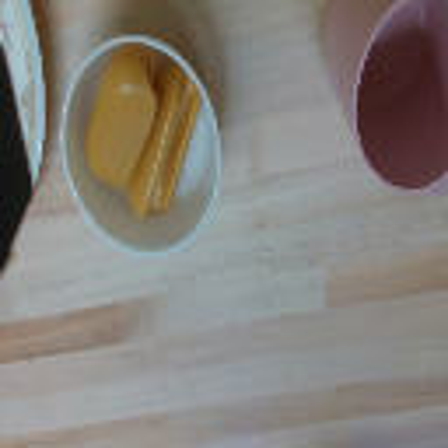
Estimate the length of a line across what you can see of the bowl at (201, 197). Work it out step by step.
Actual size: about 11.1 cm
Edges: (64, 145), (218, 145)
Size in pixels = 218 - 64 = 154 px
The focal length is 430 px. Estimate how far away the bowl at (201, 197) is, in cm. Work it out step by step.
Depth = focal length * actual size / size in pixels = 430 * 11.1 / 154 = 31.0 cm
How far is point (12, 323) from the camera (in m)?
0.401
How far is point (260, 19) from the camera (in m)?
0.310
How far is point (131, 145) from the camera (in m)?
0.308
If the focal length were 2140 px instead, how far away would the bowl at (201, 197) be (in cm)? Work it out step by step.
Depth = focal length * actual size / size in pixels = 2140 * 11.1 / 154 = 154.2 cm
